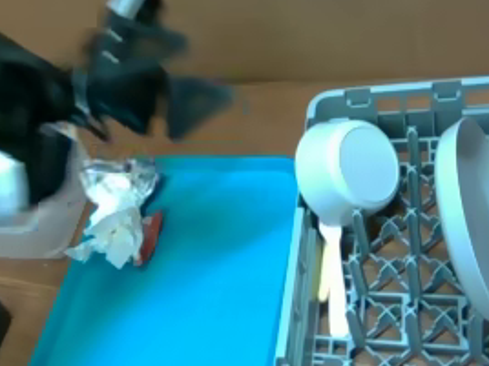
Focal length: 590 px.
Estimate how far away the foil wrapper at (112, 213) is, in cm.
80.9
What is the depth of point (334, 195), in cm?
59.8
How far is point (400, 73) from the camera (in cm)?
79.9
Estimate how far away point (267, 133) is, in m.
0.83
